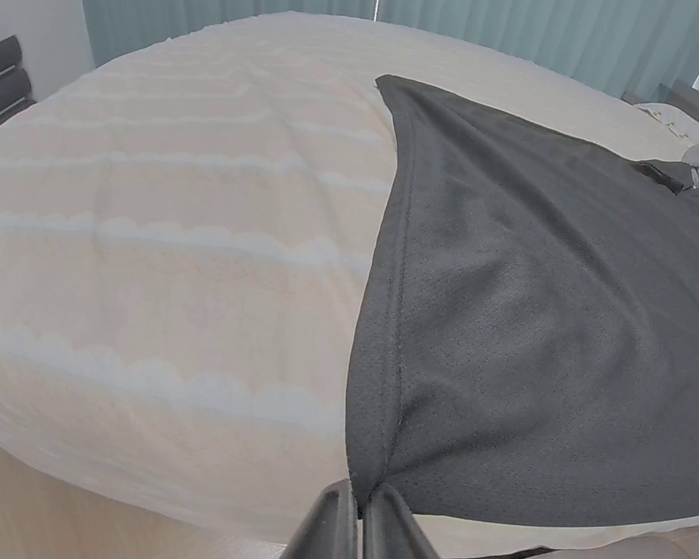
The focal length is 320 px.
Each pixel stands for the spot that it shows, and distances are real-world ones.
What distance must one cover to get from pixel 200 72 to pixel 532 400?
1.613 ft

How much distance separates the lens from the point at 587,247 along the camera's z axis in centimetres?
19.5

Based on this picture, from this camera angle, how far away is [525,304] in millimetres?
161

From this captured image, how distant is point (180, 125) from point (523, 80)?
674 millimetres

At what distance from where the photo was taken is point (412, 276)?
0.159 m

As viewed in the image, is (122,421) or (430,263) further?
(430,263)

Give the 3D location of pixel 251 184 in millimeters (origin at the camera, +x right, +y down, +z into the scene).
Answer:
(-60, -59, 194)

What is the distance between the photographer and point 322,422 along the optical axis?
11.4 cm

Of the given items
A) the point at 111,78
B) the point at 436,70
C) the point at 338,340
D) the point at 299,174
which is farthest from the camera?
the point at 436,70

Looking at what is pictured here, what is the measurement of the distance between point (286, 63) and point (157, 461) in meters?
0.476

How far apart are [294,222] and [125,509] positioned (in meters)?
0.540

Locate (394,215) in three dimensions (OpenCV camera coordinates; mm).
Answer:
(26, -37, 188)

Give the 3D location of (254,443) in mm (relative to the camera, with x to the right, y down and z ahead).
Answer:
(-37, 62, 112)

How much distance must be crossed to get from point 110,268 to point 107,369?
0.054 meters

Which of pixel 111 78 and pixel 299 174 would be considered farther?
pixel 111 78

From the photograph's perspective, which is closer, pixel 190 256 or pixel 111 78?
pixel 190 256

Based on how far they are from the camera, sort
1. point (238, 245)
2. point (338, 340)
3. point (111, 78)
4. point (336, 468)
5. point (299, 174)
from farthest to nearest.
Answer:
point (111, 78) > point (299, 174) > point (238, 245) > point (338, 340) > point (336, 468)

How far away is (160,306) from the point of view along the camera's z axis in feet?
0.434

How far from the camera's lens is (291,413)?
4.50 inches

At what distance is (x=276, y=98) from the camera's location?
0.996 ft

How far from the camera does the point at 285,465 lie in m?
0.112

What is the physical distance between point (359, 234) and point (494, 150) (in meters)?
0.162

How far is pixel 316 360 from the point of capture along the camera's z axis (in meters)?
0.126
